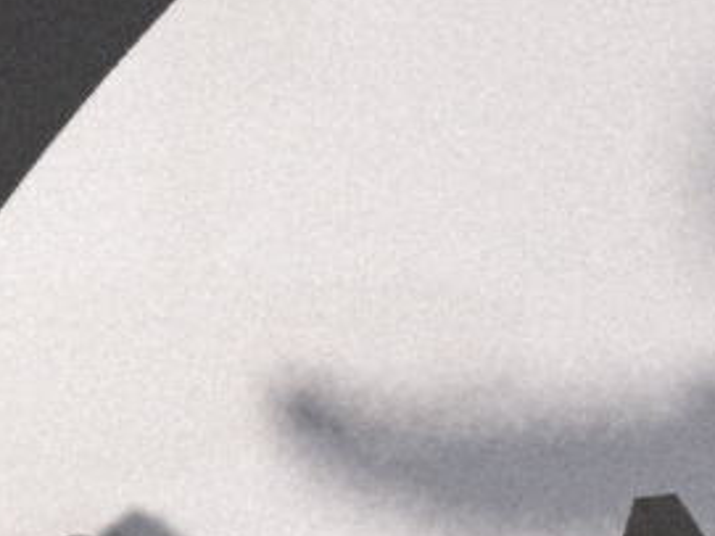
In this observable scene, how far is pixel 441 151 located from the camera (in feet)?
0.585

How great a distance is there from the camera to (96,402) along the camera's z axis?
182 mm

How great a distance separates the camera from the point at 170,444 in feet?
0.600

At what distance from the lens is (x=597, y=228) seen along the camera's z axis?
0.589 feet

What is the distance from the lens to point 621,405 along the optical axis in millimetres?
182

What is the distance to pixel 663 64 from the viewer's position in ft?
0.579

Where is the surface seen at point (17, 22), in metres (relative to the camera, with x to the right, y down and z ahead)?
(-0.501, -0.367, 0.894)

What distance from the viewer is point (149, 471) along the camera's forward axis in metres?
0.183

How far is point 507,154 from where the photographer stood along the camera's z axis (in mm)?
178

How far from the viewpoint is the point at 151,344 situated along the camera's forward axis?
0.181m
